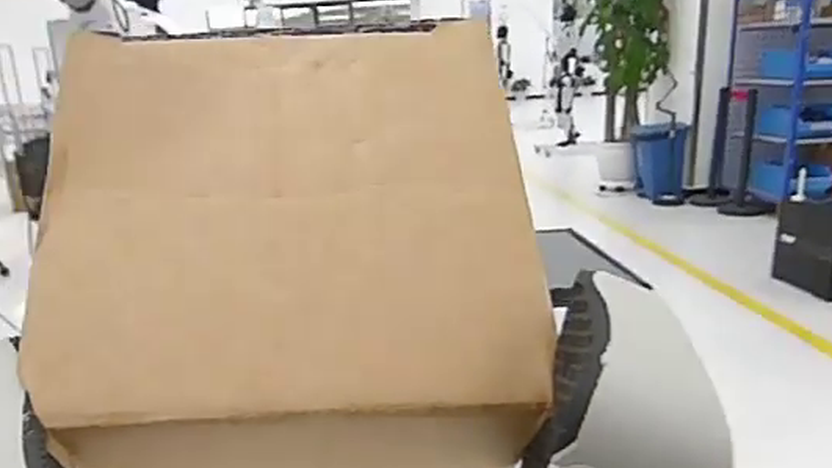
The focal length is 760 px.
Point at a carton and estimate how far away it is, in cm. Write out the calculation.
Location: (282, 241)
Edge pixels: (28, 293), (544, 270)
Size in the image = √((544 - 28)² + (293 - 270)²) = 517 px
True size ≈ 7.6 cm
Distance from the camera = focal length · true size / size in the image = 760 · 7.6 / 517 = 11.2 cm
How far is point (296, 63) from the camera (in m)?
0.128
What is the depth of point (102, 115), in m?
0.124
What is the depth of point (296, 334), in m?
0.108
